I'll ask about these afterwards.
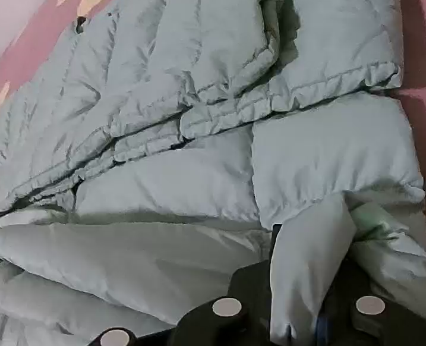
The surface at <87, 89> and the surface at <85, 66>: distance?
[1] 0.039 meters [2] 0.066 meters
[1]
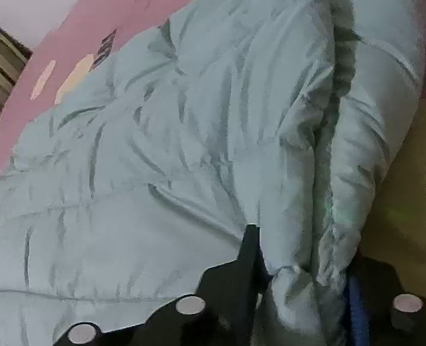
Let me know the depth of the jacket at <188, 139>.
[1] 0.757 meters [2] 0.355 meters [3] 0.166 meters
[3]
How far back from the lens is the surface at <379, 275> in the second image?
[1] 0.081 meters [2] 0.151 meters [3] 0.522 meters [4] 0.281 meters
[1]
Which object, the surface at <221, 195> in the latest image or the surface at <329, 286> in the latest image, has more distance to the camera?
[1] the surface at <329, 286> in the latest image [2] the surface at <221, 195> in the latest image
[2]
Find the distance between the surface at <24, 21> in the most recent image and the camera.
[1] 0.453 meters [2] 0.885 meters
[2]
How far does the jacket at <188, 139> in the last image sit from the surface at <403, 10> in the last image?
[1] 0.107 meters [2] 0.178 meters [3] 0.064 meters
[1]
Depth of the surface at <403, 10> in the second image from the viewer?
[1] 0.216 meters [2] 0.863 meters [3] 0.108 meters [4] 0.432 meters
[3]
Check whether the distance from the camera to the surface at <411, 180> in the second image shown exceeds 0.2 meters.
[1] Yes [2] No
[2]
